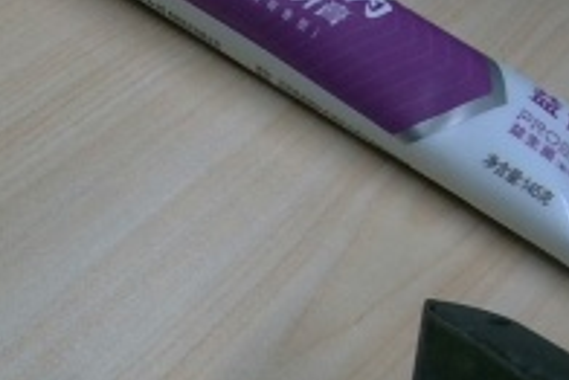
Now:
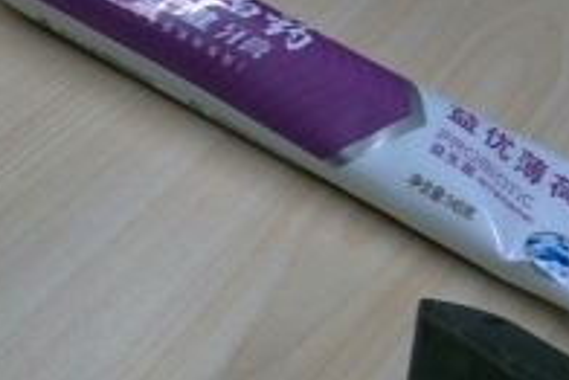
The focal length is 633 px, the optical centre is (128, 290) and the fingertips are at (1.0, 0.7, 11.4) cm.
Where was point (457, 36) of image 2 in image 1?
[536, 17]
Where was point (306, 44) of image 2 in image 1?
[385, 13]
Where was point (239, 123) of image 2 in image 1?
[307, 92]
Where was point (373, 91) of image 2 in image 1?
[452, 66]
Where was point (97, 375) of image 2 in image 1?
[146, 342]
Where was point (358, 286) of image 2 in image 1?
[421, 267]
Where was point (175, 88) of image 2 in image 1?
[242, 53]
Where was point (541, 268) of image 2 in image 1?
out of view
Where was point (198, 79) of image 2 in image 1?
[269, 44]
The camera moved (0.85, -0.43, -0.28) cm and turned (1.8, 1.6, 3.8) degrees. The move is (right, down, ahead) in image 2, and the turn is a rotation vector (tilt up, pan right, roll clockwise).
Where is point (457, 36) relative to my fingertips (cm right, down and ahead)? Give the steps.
Match in image 1: (536, 17)
Lens distortion: small
Corrected for the turn = (536, 17) rotated by (-1.8, -1.6, -3.8) degrees = (489, 20)
Disparity in x = 489 - 457 = 32 px
Pixels from centre = 489 - 128 = 361 px
Depth = (focal length * move right - pixels from centre * move ahead) / disparity = (633 * 0.85 - 361 * (-0.28)) / 32 = (538.05 - (-101.08)) / 32 = 639.13 / 32 = 20.0 cm
Right of the camera = (x - centre x) * depth / focal length = (457 - 128) * 20.0 / 633 = 10.4 cm
Down from the camera = (y - centre y) * depth / focal length = (36 - 290) * 20.0 / 633 = -8.0 cm
Offset = (right, down, depth) - fingertips = (10.4, -8.0, 20.0) - (1.0, 0.7, 11.4) = (9.4, -8.7, 8.6) cm
Between the fingers? no
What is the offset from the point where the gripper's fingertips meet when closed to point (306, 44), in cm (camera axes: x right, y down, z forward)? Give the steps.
Match in image 1: (385, 13)
Lens distortion: small
Corrected for the turn = (385, 13) rotated by (-1.8, -1.6, -3.8) degrees = (344, 24)
Disparity in x = 344 - 306 = 38 px
Pixels from centre = 344 - 128 = 216 px
Depth = (focal length * move right - pixels from centre * move ahead) / disparity = (633 * 0.85 - 216 * (-0.28)) / 38 = (538.05 - (-60.48)) / 38 = 598.53 / 38 = 15.8 cm
Right of the camera = (x - centre x) * depth / focal length = (306 - 128) * 15.8 / 633 = 4.4 cm
Down from the camera = (y - centre y) * depth / focal length = (44 - 290) * 15.8 / 633 = -6.1 cm
Offset = (right, down, depth) - fingertips = (4.4, -6.1, 15.8) - (1.0, 0.7, 11.4) = (3.4, -6.8, 4.4) cm
Between the fingers? no
